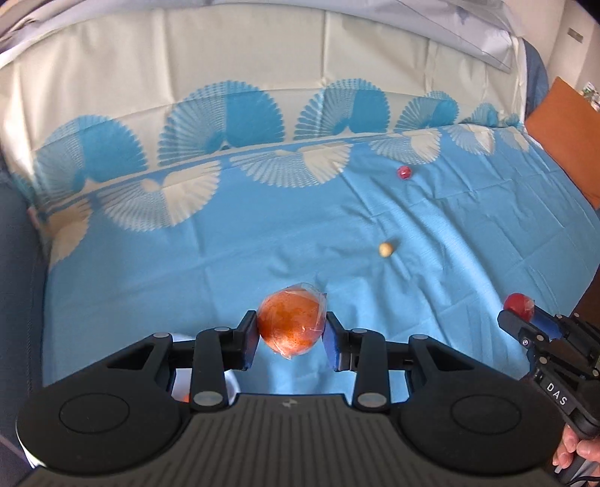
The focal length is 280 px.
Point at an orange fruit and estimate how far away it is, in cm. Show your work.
Location: (289, 325)
Edge pixels: (283, 289), (306, 352)
Apparent size = sqrt((306 - 283)^2 + (352 - 289)^2) = 67 px
True size: about 3.5 cm
Distance from the camera = focal length * true size / apparent size = 280 * 3.5 / 67 = 14.6 cm
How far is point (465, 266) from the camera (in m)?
0.448
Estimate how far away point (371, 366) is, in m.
0.077
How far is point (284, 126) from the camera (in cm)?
56.7
